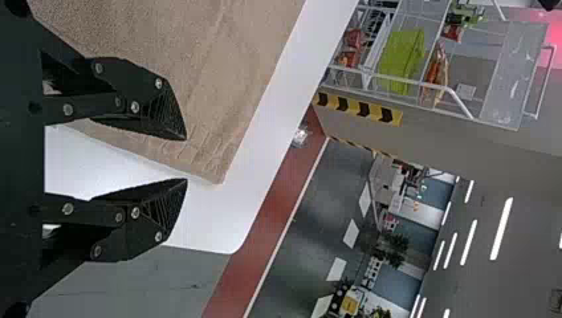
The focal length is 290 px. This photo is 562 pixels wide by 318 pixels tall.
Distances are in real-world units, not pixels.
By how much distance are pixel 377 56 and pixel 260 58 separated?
195.1cm

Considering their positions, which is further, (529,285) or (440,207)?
(440,207)

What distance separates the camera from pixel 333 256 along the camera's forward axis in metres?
5.87

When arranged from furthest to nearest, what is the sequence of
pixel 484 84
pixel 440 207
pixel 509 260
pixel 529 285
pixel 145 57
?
pixel 440 207 > pixel 509 260 > pixel 529 285 > pixel 484 84 > pixel 145 57

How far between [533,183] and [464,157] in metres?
0.52

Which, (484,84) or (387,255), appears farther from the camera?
(387,255)

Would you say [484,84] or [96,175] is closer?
[96,175]

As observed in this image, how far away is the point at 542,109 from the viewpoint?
1931 millimetres

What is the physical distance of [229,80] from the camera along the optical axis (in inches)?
16.18

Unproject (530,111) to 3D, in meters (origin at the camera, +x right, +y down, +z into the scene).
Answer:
(1.570, -0.294, 1.824)

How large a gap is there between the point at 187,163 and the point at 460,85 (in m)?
2.38

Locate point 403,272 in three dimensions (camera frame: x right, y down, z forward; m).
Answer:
(5.302, 5.137, 12.833)

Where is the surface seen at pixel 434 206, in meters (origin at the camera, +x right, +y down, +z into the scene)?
(6.320, 2.050, 12.170)

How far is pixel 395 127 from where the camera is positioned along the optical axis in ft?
7.86

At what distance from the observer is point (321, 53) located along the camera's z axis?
0.66 m

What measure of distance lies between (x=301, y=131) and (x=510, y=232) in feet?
16.04

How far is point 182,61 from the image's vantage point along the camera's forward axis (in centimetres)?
33.3

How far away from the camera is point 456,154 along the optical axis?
2332 millimetres

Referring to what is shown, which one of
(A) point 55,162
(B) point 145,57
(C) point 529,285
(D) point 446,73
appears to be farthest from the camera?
(C) point 529,285

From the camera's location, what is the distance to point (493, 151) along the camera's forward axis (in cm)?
206.3

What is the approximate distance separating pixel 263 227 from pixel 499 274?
4.59 meters

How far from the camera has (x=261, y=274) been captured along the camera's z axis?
290.9 centimetres

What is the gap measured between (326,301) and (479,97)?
6.23 m
